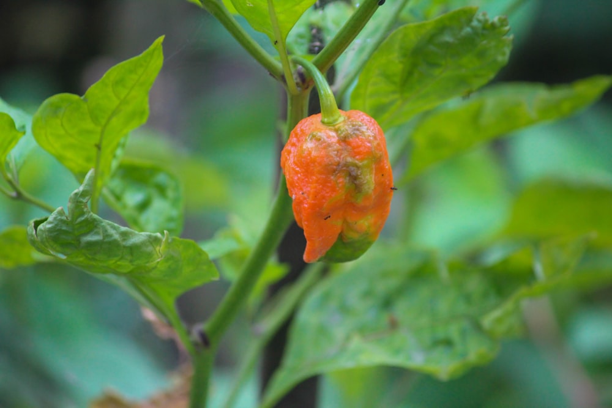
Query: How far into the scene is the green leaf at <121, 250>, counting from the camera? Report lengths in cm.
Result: ~28.3 centimeters
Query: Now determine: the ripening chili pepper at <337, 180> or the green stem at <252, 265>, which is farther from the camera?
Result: the green stem
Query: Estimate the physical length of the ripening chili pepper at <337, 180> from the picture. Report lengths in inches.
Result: ~2.2 inches
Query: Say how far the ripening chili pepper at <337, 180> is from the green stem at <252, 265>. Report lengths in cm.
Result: ~6.8 centimeters
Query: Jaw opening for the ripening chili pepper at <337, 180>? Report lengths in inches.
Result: ~1.2 inches
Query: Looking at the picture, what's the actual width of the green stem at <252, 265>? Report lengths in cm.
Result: ~0.6 centimeters
